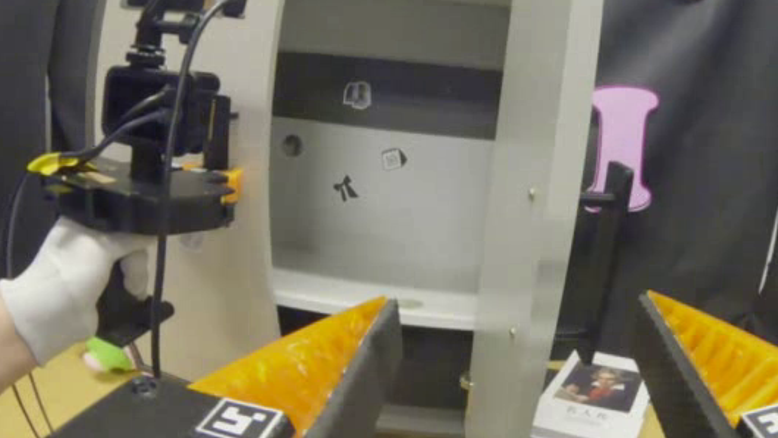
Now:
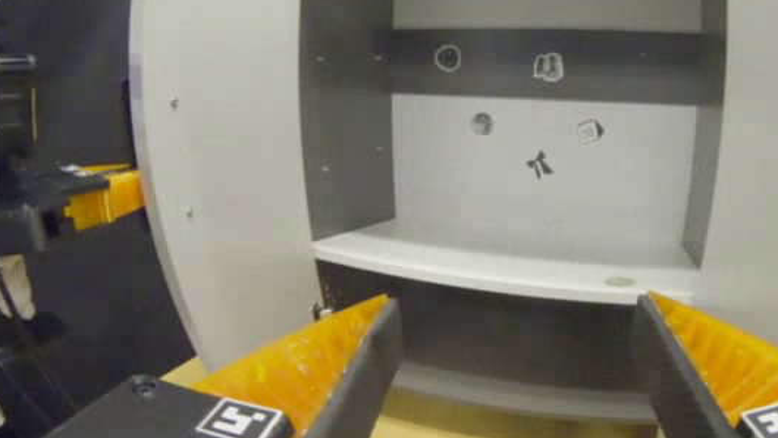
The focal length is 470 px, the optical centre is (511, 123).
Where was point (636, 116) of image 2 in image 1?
[437, 147]
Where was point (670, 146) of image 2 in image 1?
[467, 177]
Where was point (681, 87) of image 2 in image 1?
[480, 121]
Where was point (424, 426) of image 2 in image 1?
hidden
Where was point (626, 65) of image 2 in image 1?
[430, 96]
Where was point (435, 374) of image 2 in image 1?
hidden
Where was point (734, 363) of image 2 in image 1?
on the gripper
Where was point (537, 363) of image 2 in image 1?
hidden
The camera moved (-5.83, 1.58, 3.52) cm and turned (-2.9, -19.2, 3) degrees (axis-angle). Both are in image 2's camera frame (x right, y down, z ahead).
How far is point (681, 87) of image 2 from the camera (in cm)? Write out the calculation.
In image 1: (480, 121)
Lens distortion: too large to triangulate
Depth by eye ≈ 68.3 cm
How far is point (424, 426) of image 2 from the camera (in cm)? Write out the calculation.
In image 1: hidden, so can't triangulate
Depth by eye ≈ 61.2 cm
